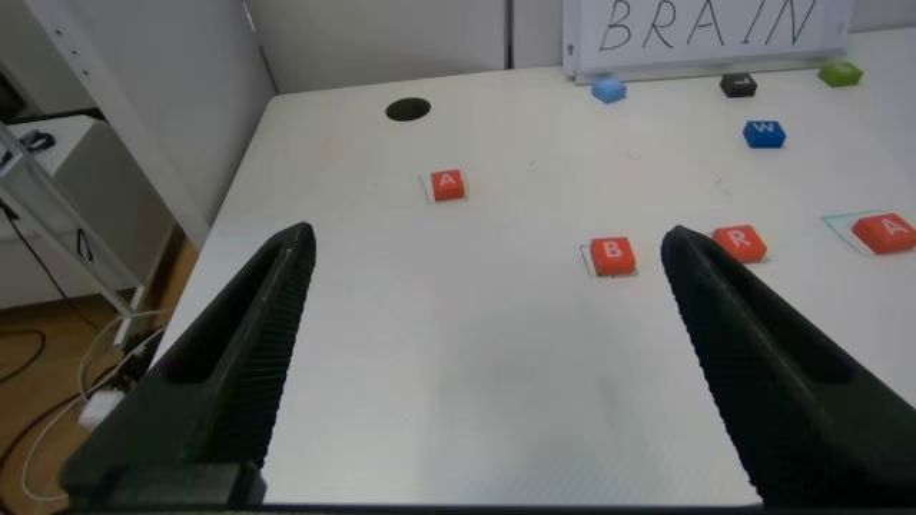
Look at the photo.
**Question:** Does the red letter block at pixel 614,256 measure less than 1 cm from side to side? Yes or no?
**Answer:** No.

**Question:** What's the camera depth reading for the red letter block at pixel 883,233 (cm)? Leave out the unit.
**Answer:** 37.0

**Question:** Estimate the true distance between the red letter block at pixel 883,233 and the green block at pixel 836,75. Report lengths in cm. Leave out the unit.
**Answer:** 28.1

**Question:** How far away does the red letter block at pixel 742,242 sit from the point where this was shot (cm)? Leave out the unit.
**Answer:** 37.7

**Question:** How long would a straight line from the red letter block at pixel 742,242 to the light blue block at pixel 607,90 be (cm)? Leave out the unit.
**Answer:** 26.6

